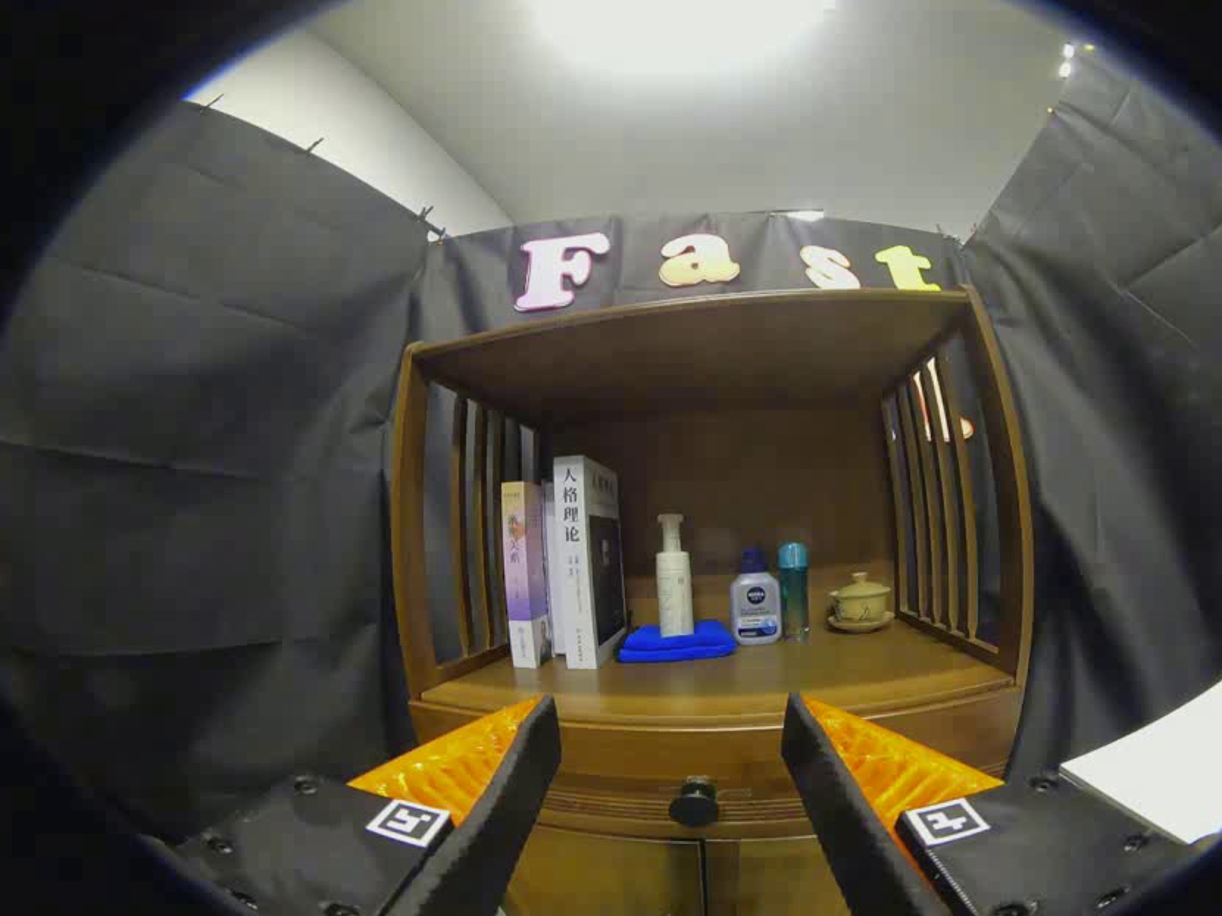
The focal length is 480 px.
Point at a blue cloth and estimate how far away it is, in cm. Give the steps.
Position in the image: (647, 644)
Opposite edges: (621, 646), (733, 637)
Size in pixels = √((733 − 621)² + (646 − 637)²) = 112 px
Actual size ≈ 13.0 cm
Depth = focal length × actual size ÷ size in pixels = 480 × 13.0 ÷ 112 = 55.7 cm
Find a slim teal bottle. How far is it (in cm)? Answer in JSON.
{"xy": [791, 556], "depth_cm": 59.3}
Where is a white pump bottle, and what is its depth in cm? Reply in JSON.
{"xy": [674, 560], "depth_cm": 60.6}
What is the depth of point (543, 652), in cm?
52.2
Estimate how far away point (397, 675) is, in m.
0.82
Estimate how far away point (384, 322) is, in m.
1.06
